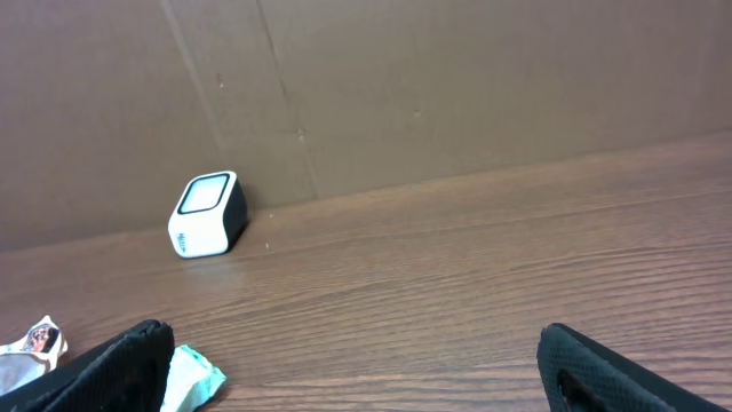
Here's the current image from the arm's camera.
Query: Quick sanity check: the teal packet at pixel (189, 381) more than 180 millimeters out from the camera?
Result: yep
Query: Quick sanity check: the scanner at pixel (208, 214) more than 1300 millimeters out from the camera?
Result: nope
Query: Quick sanity check: point (219, 125) more than 500 millimeters out from the camera?
Result: yep
Query: Quick sanity check: point (598, 45) more than 260 millimeters out from the camera?
Result: yep
Query: Quick sanity check: point (378, 294) more than 200 millimeters out from the camera?
Result: yep
Query: Quick sanity check: point (231, 145) more than 310 millimeters out from the camera?
Result: yep
Query: distance from camera to point (596, 57)? Roughly is fine.
Result: approx. 530 millimeters
